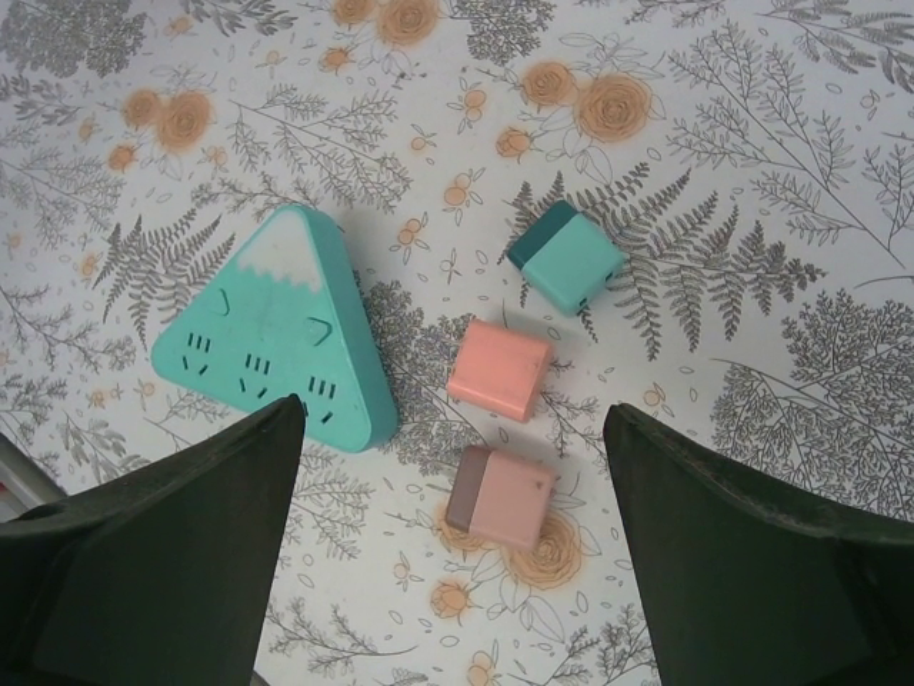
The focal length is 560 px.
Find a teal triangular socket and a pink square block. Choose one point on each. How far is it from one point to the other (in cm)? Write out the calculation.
Teal triangular socket: at (277, 327), depth ≈ 29.8 cm
Pink square block: at (500, 368), depth ≈ 27.4 cm
Difference in the image plane ≈ 11.8 cm
Depth difference = 29.8 − 27.4 = 2.4 cm
Straight-line distance = √(difference in the image plane² + depth difference²) = √(11.8² + 2.4²) = 12.0 cm
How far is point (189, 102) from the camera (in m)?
0.393
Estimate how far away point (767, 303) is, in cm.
27.1
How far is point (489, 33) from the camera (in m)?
0.337
